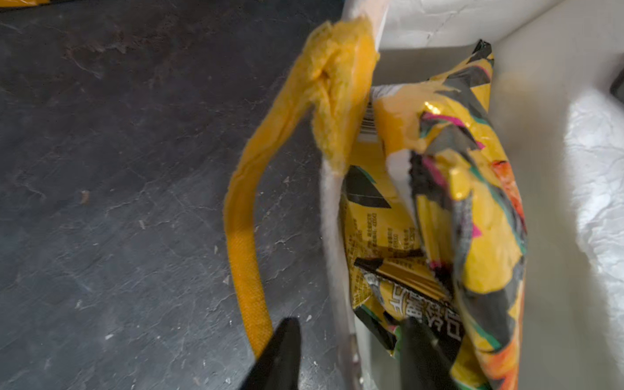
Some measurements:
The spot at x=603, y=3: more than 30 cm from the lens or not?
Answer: no
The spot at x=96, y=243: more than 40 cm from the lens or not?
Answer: no
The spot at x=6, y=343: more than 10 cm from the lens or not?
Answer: yes
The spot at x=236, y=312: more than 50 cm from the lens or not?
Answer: no
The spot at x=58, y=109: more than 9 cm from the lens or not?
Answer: yes
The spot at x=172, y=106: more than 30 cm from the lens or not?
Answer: no
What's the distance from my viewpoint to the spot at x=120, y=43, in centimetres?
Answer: about 24.2 cm
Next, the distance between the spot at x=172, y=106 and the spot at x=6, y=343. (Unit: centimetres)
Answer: about 17.0 cm
